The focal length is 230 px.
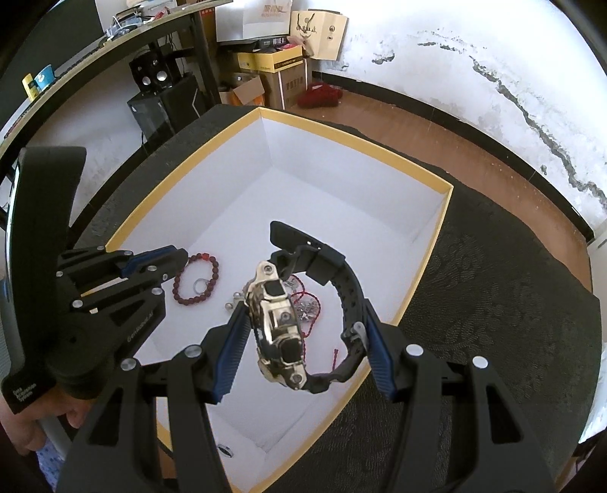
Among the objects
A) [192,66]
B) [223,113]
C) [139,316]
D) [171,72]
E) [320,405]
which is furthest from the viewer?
[192,66]

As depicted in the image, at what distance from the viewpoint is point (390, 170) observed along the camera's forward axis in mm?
209

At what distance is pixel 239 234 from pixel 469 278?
0.303 meters

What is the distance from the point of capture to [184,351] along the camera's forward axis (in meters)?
0.072

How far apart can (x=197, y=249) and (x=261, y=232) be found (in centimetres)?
8.7

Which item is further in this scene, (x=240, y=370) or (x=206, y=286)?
(x=206, y=286)

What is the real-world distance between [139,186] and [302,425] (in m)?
0.458

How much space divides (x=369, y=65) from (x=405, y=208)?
1.399 metres

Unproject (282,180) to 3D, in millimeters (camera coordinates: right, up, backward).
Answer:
(-31, 96, -318)

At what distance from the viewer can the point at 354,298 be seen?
0.103m

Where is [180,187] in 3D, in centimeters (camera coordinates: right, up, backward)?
(-13.2, 6.6, -21.6)

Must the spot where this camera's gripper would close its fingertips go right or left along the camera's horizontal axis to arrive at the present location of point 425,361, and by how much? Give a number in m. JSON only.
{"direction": "right", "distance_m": 0.041}

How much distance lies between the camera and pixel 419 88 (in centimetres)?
101.6

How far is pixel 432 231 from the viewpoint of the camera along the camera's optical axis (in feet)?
0.561

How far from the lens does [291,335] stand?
0.278 ft

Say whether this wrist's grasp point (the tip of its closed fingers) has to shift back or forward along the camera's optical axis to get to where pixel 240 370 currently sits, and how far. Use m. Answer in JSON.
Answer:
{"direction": "forward", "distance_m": 0.082}

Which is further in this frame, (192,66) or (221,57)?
(221,57)

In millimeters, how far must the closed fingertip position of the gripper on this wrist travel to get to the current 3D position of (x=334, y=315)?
114

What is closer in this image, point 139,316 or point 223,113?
point 139,316

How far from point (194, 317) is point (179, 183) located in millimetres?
150

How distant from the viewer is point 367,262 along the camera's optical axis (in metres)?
0.258

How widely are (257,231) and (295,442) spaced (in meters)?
0.246

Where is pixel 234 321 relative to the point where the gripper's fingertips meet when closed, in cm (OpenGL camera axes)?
(-3.1, 0.5, 3.6)

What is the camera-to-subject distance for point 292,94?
1145 mm

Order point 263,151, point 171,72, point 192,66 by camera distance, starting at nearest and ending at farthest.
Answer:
point 263,151, point 171,72, point 192,66

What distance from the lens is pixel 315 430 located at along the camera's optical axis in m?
0.110

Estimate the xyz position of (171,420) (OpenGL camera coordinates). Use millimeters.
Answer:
(-36, -47, -42)
